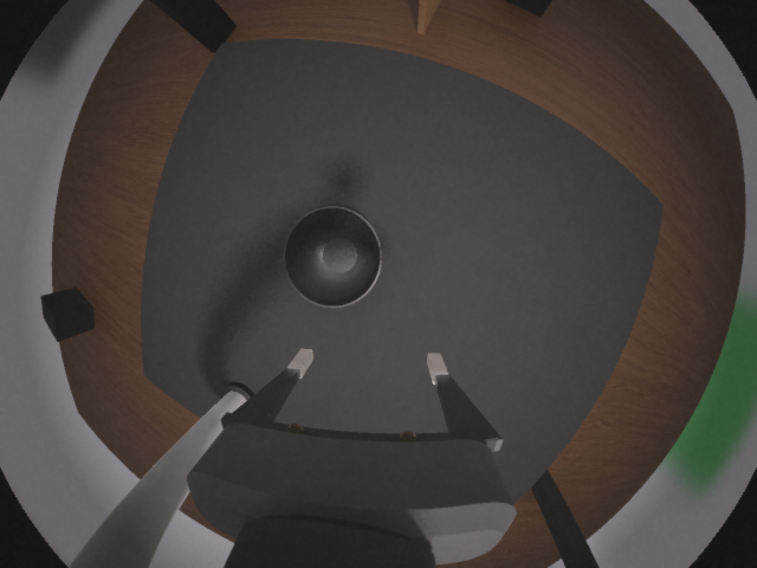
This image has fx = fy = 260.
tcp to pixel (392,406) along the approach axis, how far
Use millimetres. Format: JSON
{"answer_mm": 284}
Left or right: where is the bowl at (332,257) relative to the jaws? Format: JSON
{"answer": "left"}
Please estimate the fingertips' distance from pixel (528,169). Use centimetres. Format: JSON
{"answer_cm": 43.8}
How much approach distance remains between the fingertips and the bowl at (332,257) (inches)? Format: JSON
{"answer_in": 11.4}
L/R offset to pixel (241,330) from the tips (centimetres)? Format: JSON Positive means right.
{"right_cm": -28.2}
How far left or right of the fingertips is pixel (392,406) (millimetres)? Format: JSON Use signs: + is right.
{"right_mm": 21}
